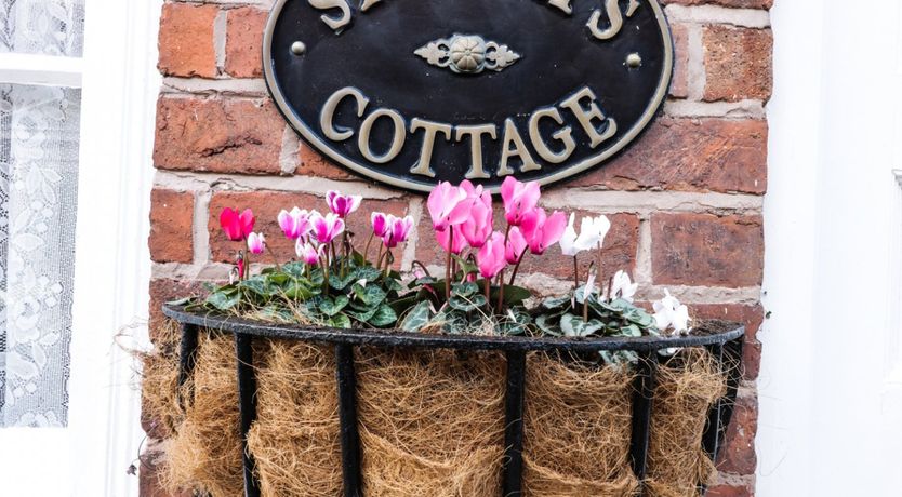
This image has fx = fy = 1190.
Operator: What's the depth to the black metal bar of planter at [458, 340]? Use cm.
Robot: 89.4
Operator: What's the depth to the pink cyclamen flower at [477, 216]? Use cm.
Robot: 98.5
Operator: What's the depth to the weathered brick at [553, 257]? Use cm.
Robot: 127.9
